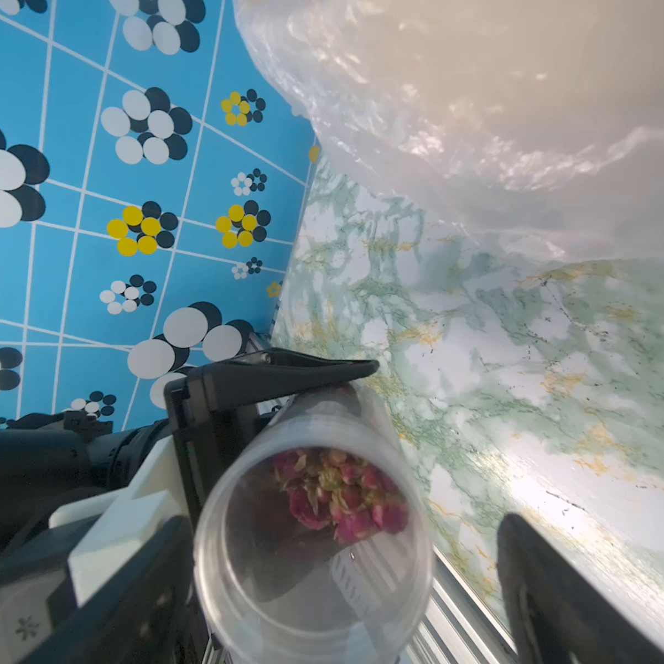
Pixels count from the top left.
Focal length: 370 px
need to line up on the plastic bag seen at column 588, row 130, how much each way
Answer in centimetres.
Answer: Right 5.8 centimeters; up 8.7 centimeters.
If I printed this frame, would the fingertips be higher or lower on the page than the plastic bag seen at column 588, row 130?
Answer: Lower.
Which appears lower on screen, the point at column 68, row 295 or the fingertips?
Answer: The fingertips.
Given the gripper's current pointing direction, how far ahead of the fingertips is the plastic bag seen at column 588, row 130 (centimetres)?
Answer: About 3.4 centimeters.
